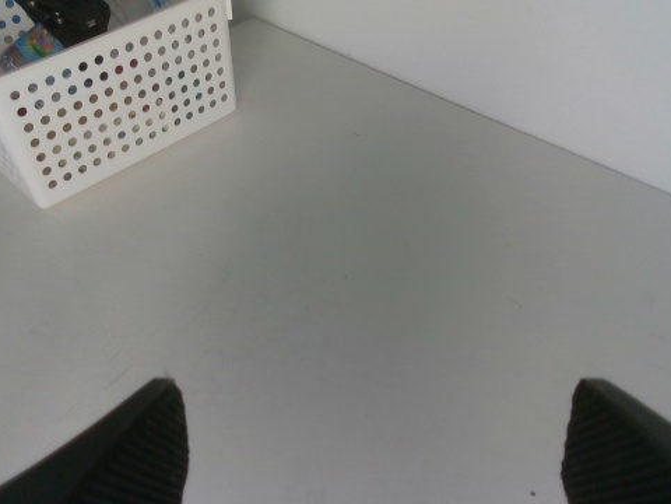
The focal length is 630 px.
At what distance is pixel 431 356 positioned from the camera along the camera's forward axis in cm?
48.2

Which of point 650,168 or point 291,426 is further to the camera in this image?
point 650,168

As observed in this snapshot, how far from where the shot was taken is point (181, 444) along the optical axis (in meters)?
0.12

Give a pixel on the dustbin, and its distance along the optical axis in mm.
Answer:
(108, 114), 591 mm

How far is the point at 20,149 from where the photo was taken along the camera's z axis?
54.1 centimetres

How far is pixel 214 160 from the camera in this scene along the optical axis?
0.66m

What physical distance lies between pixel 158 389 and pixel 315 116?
0.63 meters

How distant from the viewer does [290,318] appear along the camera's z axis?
51.2cm

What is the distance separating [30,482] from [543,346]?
454 mm

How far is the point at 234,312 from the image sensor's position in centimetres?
51.8

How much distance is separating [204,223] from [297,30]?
1.203 ft

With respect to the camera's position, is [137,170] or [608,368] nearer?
[608,368]

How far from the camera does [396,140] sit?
2.211 ft

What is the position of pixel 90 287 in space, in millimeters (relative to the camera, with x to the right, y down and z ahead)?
(-208, 30, 542)

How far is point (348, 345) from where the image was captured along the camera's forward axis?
0.49 metres

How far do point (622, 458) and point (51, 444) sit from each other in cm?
43.3

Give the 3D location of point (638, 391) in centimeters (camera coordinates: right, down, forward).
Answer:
(21.8, 10.0, 45.5)

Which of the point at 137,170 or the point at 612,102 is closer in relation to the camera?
the point at 612,102
